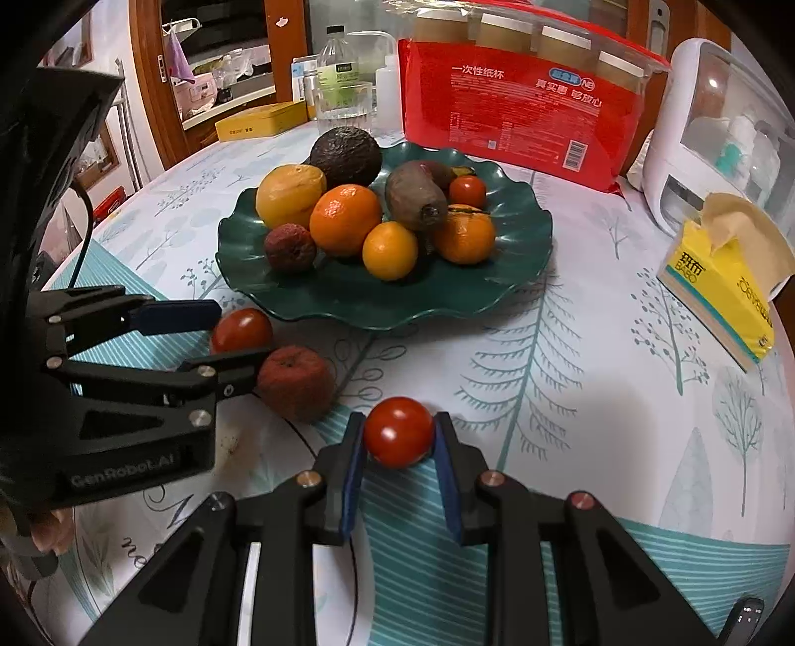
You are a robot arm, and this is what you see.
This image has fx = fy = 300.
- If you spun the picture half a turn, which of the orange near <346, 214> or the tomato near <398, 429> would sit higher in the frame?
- The tomato.
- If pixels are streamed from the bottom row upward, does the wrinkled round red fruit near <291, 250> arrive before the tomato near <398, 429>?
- No.
